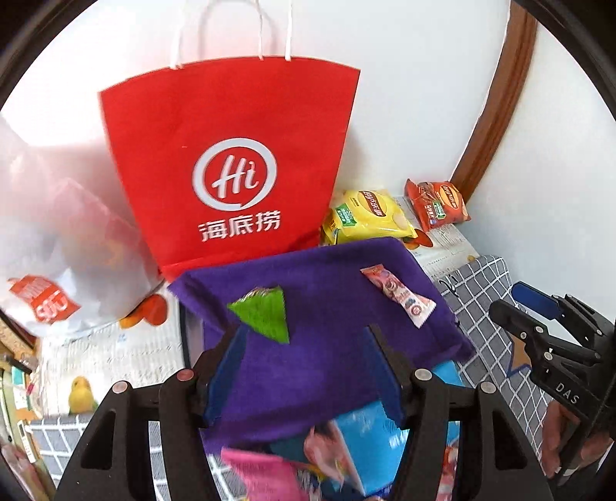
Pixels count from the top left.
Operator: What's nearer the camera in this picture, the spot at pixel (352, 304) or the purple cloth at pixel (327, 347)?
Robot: The purple cloth at pixel (327, 347)
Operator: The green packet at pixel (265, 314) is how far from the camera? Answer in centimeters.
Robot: 24.9 cm
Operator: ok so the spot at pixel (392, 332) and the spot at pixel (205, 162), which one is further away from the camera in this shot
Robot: The spot at pixel (392, 332)
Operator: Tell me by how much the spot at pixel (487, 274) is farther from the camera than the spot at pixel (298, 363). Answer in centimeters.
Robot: 13.7 cm
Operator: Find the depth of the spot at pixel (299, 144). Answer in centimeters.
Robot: 20.9 cm
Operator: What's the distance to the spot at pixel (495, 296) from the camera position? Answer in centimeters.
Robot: 35.8 cm
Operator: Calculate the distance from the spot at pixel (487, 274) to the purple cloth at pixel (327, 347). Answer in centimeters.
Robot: 39.1 cm
